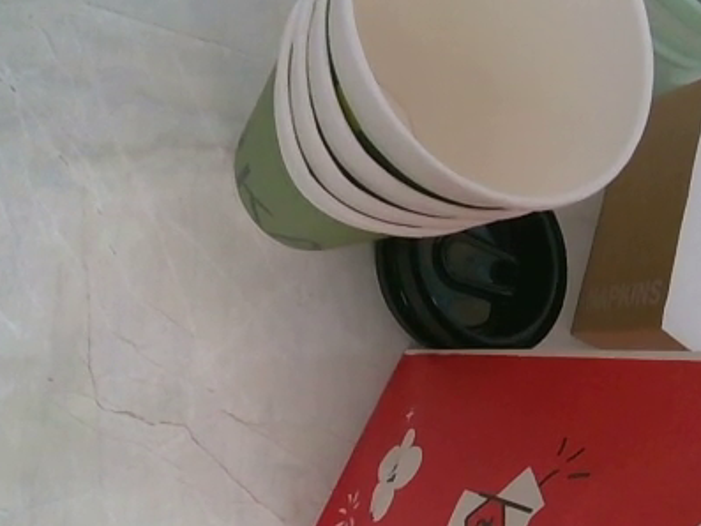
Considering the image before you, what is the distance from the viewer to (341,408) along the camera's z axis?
0.30 m

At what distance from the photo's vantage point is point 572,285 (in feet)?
1.19

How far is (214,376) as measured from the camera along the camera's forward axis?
0.929 ft

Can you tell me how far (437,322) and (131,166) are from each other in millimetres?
139

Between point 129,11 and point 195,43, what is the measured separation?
1.12 inches

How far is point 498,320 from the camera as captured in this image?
1.032 ft

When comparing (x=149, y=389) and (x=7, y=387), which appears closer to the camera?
(x=7, y=387)

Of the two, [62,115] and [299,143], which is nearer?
[299,143]

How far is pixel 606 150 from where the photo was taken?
0.591ft

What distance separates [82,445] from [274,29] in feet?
0.64

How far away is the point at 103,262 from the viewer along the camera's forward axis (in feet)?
0.89

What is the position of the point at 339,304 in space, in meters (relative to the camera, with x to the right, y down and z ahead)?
(-0.005, 0.019, 0.310)

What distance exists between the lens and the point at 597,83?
0.20m

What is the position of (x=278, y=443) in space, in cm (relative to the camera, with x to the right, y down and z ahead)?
(-3.1, 7.7, 29.0)

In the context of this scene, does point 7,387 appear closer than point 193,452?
Yes

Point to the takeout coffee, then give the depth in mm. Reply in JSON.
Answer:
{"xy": [474, 281], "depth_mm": 313}

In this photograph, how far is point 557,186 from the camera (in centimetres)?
17.9
